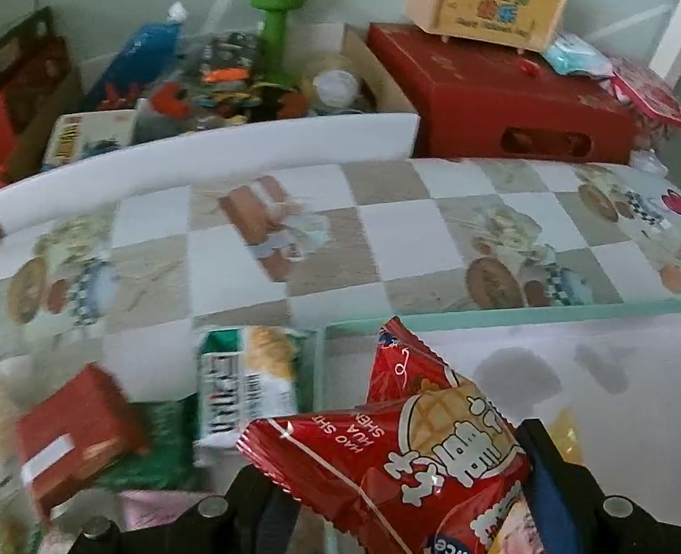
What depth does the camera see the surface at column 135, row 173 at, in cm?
30.9 centimeters

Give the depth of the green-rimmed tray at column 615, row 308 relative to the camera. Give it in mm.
228 millimeters

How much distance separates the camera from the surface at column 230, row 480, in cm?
18.7 centimeters

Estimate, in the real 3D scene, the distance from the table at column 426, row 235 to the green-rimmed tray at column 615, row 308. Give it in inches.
5.6 inches

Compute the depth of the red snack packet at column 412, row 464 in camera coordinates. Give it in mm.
82 millimeters

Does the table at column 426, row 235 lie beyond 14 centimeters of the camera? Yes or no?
yes

